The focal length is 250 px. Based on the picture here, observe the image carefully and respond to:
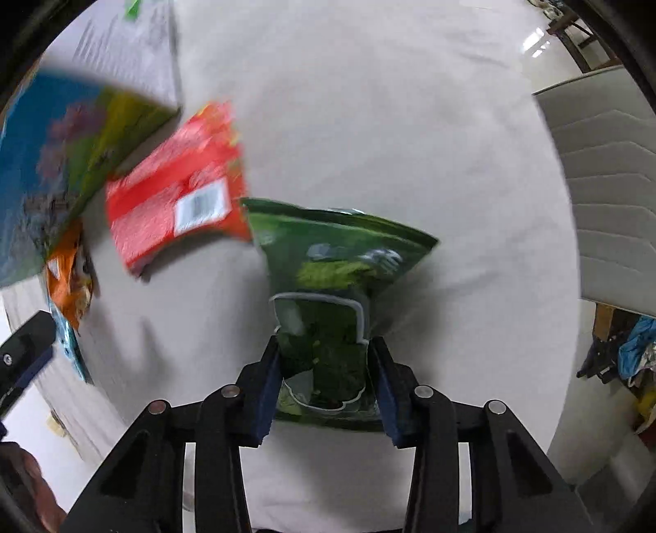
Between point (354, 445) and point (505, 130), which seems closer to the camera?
point (505, 130)

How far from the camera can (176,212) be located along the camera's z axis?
12.0 cm

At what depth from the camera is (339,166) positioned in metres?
0.121

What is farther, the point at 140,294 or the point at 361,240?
the point at 140,294

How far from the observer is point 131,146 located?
0.121m

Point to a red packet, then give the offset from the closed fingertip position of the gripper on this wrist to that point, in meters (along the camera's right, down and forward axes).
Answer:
(176, 192), offset (-0.089, -0.083, -0.010)

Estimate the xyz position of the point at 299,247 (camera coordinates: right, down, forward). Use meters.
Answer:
(-0.010, -0.009, 0.084)

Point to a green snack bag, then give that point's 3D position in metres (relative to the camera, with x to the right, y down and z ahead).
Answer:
(336, 262), at (0.002, -0.004, 0.085)

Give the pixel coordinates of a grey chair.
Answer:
[606,197]

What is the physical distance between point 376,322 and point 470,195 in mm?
85

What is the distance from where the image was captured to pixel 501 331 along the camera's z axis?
0.122 meters

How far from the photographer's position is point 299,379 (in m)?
0.099

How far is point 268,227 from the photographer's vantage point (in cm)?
8.4

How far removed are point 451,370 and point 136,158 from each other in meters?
0.253

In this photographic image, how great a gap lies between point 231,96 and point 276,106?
0.034m

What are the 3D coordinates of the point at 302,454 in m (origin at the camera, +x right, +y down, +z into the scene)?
(-0.020, 0.132, 0.149)

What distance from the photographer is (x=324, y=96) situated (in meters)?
0.114

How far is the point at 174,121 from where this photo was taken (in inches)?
4.82
